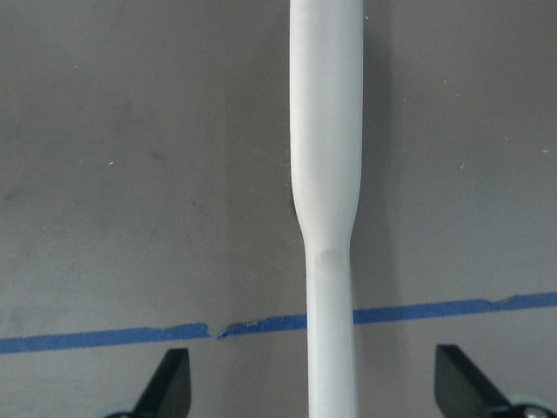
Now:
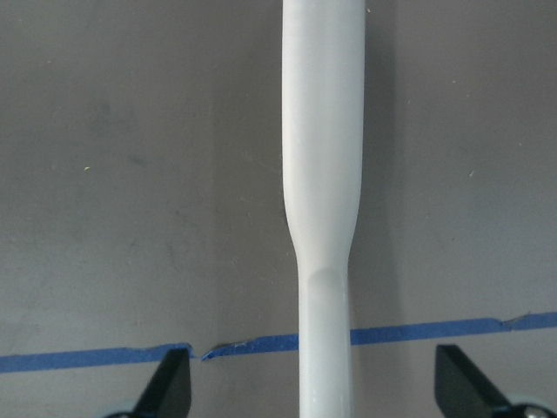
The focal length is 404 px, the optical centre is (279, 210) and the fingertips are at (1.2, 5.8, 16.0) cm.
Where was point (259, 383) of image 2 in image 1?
[270, 360]
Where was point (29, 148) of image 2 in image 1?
[58, 145]
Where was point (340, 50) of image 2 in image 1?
[341, 54]
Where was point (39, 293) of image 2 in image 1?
[68, 278]
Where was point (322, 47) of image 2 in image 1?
[325, 52]
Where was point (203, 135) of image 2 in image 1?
[216, 132]
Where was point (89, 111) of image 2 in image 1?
[113, 112]
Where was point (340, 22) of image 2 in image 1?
[341, 29]
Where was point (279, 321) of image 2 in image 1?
[287, 303]
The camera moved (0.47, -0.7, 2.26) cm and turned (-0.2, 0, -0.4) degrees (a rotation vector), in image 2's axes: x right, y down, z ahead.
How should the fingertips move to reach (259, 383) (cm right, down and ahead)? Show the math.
Same point in image 1: (270, 360)
Lens distortion: small
Without the rotation = (270, 360) rotated by (0.2, 0, 0.4) degrees = (269, 358)
Disparity in y = 358 - 383 = -25 px
Pixels from centre = 358 - 210 = 148 px
Depth = (focal length * move down - pixels from centre * move ahead) / disparity = (404 * (-0.7) - 148 * 2.26) / (-25) = (-282.8 - 334.48) / (-25) = -617.28 / (-25) = 24.7 cm
Right of the camera = (x - centre x) * depth / focal length = (259 - 279) * 24.7 / 404 = -1.2 cm
Down from the camera = (y - centre y) * depth / focal length = (383 - 210) * 24.7 / 404 = 10.6 cm
From the fingertips = (right, down, depth) - fingertips = (-1.2, 10.6, 24.7) - (1.2, 5.8, 16.0) = (-2.4, 4.8, 8.7) cm
Between the fingers? no
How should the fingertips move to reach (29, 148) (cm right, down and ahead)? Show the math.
Same point in image 1: (58, 145)
Lens distortion: small
Without the rotation = (58, 145) rotated by (0.2, 0, 0.4) degrees = (58, 142)
Disparity in x = 58 - 29 = 29 px
Pixels from centre = 58 - 279 = -221 px
Depth = (focal length * move right - pixels from centre * move ahead) / disparity = (404 * 0.47 - (-221) * 2.26) / 29 = (189.88 - (-499.46)) / 29 = 689.34 / 29 = 23.8 cm
Right of the camera = (x - centre x) * depth / focal length = (29 - 279) * 23.8 / 404 = -14.7 cm
Down from the camera = (y - centre y) * depth / focal length = (148 - 210) * 23.8 / 404 = -3.7 cm
From the fingertips = (right, down, depth) - fingertips = (-14.7, -3.7, 23.8) - (1.2, 5.8, 16.0) = (-15.9, -9.5, 7.8) cm
Between the fingers? no
